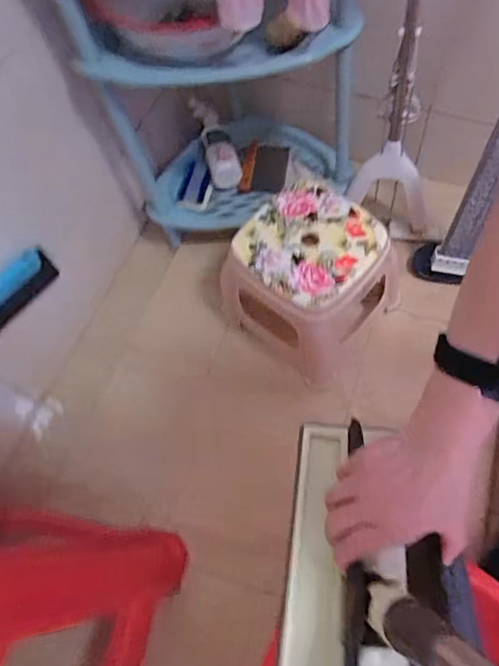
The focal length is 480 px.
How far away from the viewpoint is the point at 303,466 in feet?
1.599

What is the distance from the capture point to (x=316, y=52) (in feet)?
2.476

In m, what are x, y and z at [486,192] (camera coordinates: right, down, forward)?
(0.436, -0.261, 0.809)

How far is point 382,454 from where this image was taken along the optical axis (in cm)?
38.2

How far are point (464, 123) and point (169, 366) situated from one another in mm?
856

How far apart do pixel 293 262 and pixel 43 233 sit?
57.6 centimetres

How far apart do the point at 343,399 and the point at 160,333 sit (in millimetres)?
448

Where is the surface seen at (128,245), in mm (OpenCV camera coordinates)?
(-272, -216, 1203)

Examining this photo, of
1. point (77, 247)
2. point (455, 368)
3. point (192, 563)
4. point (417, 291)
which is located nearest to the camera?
point (455, 368)

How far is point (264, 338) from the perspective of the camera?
98.5cm

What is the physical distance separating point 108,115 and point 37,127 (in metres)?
0.131

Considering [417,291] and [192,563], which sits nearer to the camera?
[192,563]

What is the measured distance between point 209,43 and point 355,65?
326 millimetres

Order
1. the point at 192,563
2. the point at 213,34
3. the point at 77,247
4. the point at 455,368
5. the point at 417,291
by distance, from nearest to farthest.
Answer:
the point at 455,368
the point at 213,34
the point at 192,563
the point at 417,291
the point at 77,247

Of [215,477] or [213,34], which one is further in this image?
[215,477]

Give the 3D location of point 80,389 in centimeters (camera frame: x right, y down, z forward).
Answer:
(-32.8, 10.7, 106.1)

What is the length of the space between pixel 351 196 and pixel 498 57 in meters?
0.402

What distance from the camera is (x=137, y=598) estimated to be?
29.78 inches

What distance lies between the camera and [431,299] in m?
1.020

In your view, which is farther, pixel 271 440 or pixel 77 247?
pixel 77 247

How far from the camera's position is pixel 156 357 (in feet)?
3.681

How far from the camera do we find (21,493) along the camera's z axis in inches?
36.74

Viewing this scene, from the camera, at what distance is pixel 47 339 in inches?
43.77
